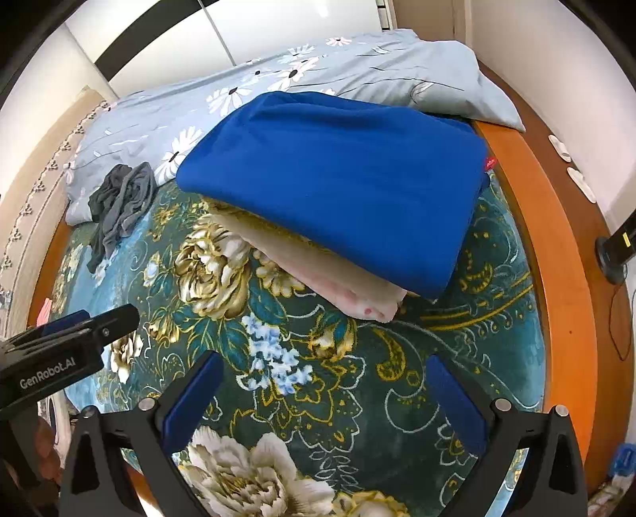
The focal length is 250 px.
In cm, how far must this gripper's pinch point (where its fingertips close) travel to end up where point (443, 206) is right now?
13.3

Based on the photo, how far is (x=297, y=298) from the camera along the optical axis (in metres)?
0.347

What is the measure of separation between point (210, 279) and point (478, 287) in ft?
1.391

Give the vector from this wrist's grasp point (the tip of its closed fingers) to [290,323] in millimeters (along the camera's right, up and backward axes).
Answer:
(-45, -28, -207)

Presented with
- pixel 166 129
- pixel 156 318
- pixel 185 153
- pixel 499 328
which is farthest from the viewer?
pixel 166 129

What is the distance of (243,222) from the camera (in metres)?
0.321

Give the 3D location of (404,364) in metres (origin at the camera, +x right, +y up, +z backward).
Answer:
(0.099, -0.105, -0.271)

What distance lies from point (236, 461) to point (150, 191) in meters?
0.732

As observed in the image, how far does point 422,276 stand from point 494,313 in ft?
0.603

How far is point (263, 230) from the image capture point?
12.11 inches

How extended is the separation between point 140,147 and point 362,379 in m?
1.152

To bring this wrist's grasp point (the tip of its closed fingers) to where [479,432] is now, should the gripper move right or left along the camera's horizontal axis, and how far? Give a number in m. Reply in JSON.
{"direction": "right", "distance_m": 0.051}

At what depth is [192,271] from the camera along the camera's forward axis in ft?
1.395

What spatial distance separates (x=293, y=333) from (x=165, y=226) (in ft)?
1.487

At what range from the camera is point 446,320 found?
27.3 cm

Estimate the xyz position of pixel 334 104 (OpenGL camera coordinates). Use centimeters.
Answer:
(1.6, 22.8, -26.7)

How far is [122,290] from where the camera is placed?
490mm

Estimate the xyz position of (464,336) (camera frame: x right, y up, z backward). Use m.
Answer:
(0.174, -0.072, -0.258)

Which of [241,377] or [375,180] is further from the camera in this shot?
[241,377]

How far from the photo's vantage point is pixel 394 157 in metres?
0.195

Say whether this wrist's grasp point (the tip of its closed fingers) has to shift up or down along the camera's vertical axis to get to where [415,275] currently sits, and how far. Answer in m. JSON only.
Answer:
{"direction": "up", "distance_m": 0.038}

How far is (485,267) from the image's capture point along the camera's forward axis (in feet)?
0.921

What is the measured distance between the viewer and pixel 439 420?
23.1 centimetres

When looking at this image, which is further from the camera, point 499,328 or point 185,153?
point 185,153

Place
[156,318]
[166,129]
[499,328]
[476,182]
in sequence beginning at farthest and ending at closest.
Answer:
[166,129] > [156,318] > [499,328] > [476,182]

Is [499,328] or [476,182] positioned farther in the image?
[499,328]

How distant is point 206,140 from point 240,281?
23.7 centimetres
